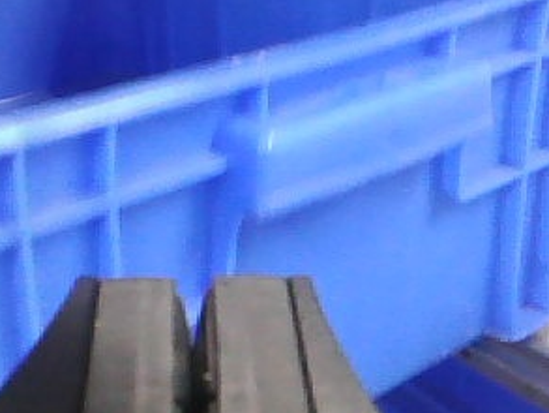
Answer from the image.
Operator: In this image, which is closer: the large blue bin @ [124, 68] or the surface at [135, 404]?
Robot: surface at [135, 404]
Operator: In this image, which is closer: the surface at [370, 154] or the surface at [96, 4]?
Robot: surface at [370, 154]
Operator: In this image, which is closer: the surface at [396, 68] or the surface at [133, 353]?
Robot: surface at [133, 353]
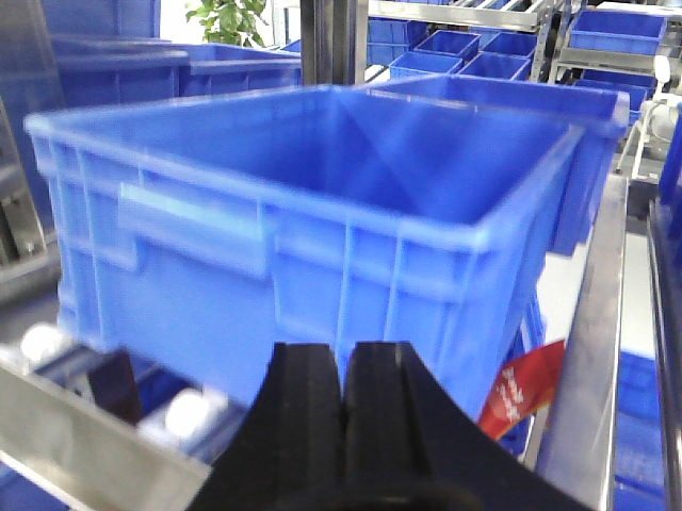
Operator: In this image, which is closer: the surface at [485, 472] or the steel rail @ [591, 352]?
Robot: surface at [485, 472]
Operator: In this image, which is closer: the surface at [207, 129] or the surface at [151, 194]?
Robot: surface at [151, 194]
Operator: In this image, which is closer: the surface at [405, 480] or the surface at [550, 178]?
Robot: surface at [405, 480]
